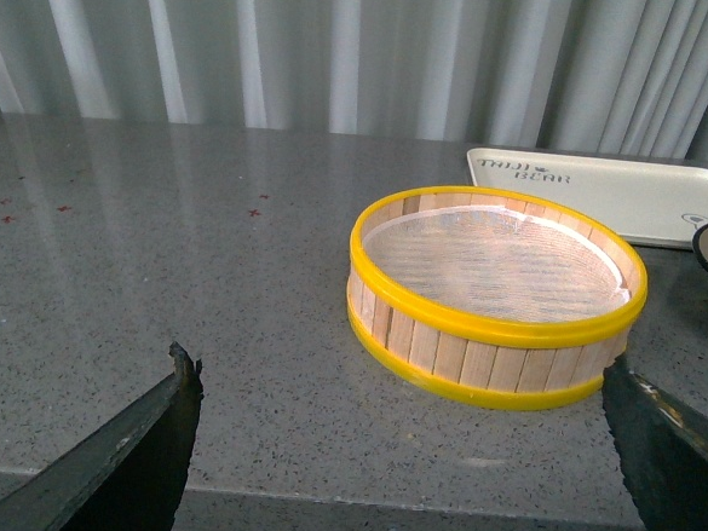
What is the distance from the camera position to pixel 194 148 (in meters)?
0.729

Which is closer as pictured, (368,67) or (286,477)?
(286,477)

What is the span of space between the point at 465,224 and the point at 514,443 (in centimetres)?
22.8

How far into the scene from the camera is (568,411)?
309mm

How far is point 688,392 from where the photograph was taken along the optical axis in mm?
332

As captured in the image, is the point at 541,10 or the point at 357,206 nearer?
the point at 357,206

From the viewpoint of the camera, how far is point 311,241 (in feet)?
1.610

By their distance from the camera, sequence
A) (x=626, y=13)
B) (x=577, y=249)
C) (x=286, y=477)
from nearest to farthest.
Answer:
(x=286, y=477) → (x=577, y=249) → (x=626, y=13)

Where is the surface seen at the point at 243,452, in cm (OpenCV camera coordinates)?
(-6.3, 10.7, 27.0)

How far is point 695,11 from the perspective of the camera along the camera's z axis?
26.97 inches

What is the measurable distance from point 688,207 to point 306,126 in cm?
58.4

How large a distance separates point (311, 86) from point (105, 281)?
523 millimetres

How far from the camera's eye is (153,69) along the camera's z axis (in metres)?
0.809

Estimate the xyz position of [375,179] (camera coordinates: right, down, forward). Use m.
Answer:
(0.029, -0.115, 0.652)

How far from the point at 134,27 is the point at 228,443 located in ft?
2.479

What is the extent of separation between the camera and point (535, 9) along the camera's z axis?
70.3cm

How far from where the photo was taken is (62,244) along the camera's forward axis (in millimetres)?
462

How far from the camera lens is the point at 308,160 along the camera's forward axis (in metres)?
0.706

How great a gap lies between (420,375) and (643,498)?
23.2cm

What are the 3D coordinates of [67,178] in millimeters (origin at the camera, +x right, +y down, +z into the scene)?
(-360, -109, 606)

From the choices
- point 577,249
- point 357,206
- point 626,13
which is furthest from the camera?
point 626,13

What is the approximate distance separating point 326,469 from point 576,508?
0.135m

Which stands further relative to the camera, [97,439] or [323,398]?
[323,398]
